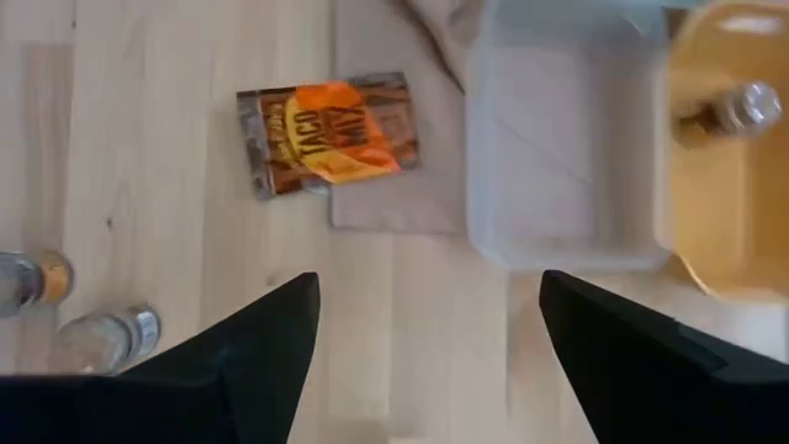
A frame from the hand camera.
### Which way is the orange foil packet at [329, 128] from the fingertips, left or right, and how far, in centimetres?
It comes to 5.9 centimetres left.

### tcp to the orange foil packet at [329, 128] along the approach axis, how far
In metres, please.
About 0.201 metres.

